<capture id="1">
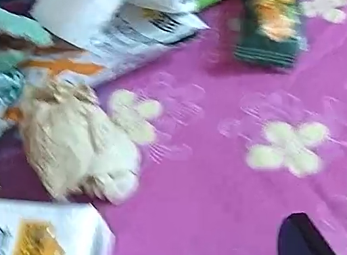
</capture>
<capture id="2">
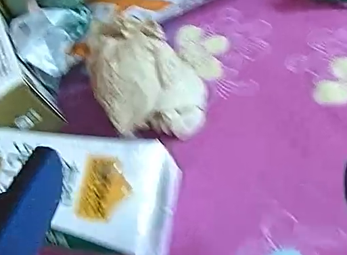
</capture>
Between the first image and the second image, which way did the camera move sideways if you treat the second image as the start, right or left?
Right.
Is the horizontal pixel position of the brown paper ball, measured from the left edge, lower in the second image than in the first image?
No.
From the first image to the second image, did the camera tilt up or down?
Down.
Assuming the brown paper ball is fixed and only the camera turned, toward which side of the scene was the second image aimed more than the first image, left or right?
Left.
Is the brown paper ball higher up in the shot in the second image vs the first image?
Yes.
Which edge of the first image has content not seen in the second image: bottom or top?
Top.
